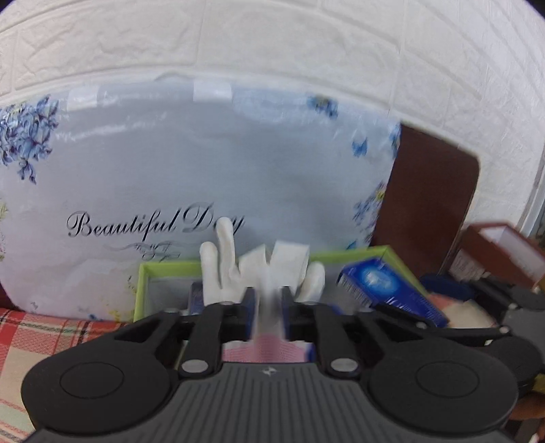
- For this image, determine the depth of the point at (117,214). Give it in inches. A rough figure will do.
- Depth: 7 in.
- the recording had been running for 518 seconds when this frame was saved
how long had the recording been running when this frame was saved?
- it had been running for 518 seconds.
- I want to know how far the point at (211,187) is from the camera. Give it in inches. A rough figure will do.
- About 8 in.
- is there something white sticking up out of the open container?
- yes, there is
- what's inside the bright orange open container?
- the container is green, not orange
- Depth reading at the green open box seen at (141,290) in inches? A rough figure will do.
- 7 in from the camera.
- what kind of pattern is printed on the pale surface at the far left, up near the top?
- floral
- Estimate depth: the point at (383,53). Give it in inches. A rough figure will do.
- That's 8 in.
